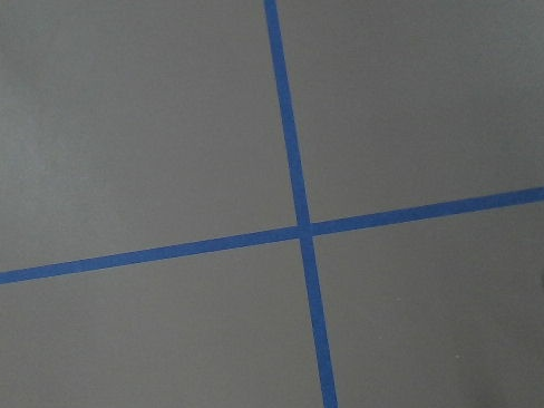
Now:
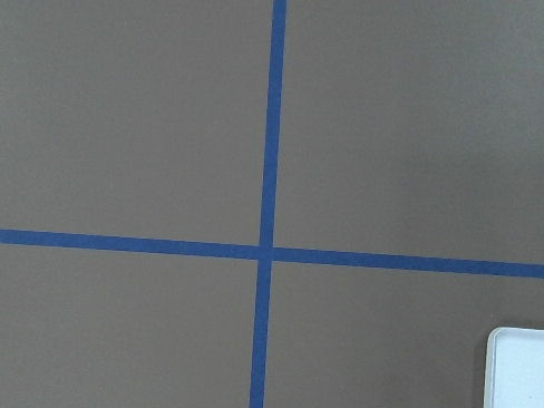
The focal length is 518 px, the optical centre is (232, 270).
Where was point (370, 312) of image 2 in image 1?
[420, 264]
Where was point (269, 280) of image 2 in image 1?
[313, 254]
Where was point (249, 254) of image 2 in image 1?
[289, 235]
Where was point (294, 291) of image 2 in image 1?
[340, 259]
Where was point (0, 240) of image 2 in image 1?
[76, 270]
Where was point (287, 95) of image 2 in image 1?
[295, 87]
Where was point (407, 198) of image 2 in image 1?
[432, 149]
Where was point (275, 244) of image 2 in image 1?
[313, 220]
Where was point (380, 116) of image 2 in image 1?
[387, 81]
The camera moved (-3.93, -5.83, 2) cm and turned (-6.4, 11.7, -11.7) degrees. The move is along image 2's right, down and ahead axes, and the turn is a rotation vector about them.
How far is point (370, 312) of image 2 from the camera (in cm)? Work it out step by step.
Same point in image 1: (420, 264)
Lens distortion: small
With the camera's turn undone = (420, 264) rotated by (6.4, -11.7, 11.7) degrees = (311, 234)
Shift in y = 234 - 312 = -78 px
Pixels from centre = 234 - 270 = -36 px
Depth = (focal length * move down - pixels from centre * move ahead) / shift = (518 * (-5.83) - (-36) * 2) / (-78) = (-3019.94 - (-72)) / (-78) = -2947.94 / (-78) = 37.8 cm
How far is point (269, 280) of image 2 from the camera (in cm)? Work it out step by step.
Same point in image 1: (313, 254)
Lens distortion: small
With the camera's turn undone = (313, 254) rotated by (6.4, -11.7, 11.7) degrees = (215, 202)
Shift in y = 202 - 280 = -78 px
Pixels from centre = 202 - 270 = -68 px
Depth = (focal length * move down - pixels from centre * move ahead) / shift = (518 * (-5.83) - (-68) * 2) / (-78) = (-3019.94 - (-136)) / (-78) = -2883.94 / (-78) = 37.0 cm
